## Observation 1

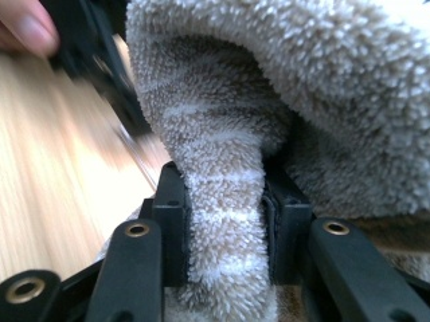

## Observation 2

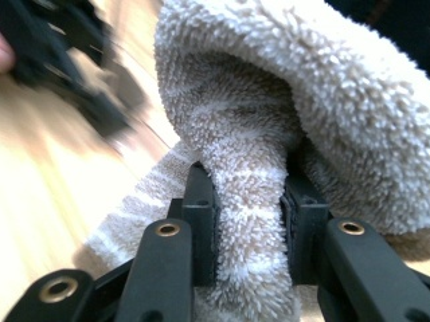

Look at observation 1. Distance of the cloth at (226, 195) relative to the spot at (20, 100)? 178 mm
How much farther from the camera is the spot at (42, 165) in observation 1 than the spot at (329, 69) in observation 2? 100 mm
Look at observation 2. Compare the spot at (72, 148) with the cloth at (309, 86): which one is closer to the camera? the cloth at (309, 86)
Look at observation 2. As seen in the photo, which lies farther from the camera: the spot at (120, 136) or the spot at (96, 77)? the spot at (96, 77)
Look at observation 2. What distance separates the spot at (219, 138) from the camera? 89 mm
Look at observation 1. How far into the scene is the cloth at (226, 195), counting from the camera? 80 mm
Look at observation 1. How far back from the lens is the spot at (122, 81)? 169 mm
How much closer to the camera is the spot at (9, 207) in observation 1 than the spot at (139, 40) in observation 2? 219 mm
